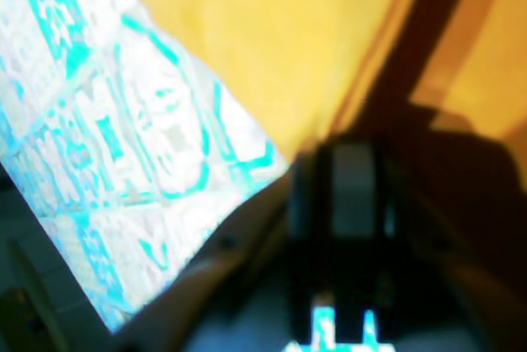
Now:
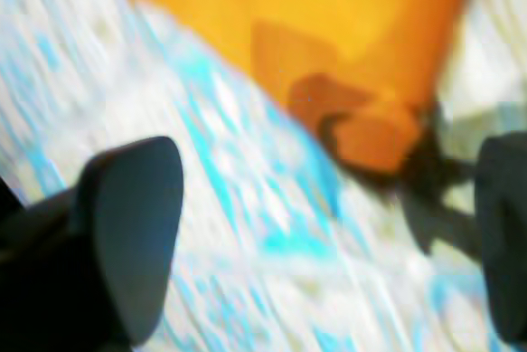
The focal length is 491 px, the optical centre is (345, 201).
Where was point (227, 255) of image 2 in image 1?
out of view
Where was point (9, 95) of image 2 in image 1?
[60, 159]
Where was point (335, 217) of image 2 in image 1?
out of view
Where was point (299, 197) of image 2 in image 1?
out of view
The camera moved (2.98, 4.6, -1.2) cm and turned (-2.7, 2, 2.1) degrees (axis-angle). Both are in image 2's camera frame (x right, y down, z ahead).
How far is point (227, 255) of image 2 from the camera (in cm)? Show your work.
In image 1: out of view, so can't triangulate
Estimated depth ≈ 24.9 cm
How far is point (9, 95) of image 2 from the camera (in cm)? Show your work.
In image 1: (60, 159)
Lens distortion: small
Without the rotation = (60, 159) rotated by (2.7, -2, -2.1) degrees = (33, 146)
Disparity in y = 146 - 95 = 51 px
Pixels from centre = 146 - 201 = -55 px
Depth = (focal length * move down - pixels from centre * move ahead) / disparity = (491 * 4.6 - (-55) * (-1.2)) / 51 = (2258.6 - 66) / 51 = 2192.6 / 51 = 43.0 cm
